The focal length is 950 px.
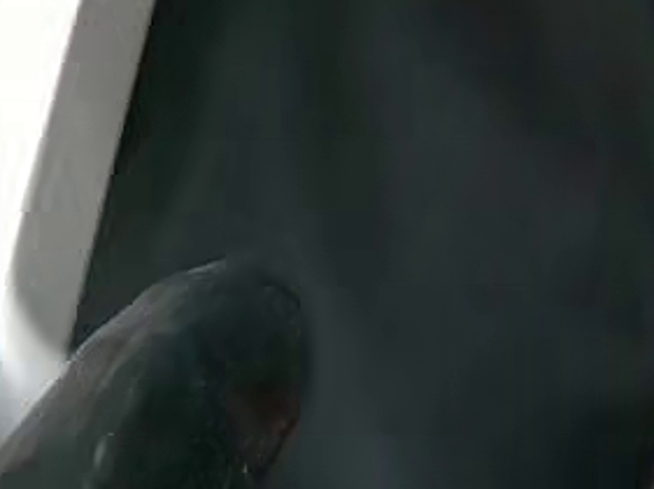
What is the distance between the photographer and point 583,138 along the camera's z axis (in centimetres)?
18.8

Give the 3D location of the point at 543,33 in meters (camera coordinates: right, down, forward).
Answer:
(0.046, -0.045, 0.198)

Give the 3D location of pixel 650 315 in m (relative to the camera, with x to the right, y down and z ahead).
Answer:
(0.061, 0.013, 0.173)

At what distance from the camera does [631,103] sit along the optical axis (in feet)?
0.633

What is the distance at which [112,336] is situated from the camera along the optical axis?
8.0cm

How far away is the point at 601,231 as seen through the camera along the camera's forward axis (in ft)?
0.589

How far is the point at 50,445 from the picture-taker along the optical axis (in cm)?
6.8

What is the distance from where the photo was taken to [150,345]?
77 mm

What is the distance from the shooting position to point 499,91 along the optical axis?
0.624ft

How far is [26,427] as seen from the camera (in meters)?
0.071

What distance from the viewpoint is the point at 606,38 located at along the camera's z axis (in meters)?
0.199

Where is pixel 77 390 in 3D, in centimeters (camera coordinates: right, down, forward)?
(-1.8, 1.1, 7.3)
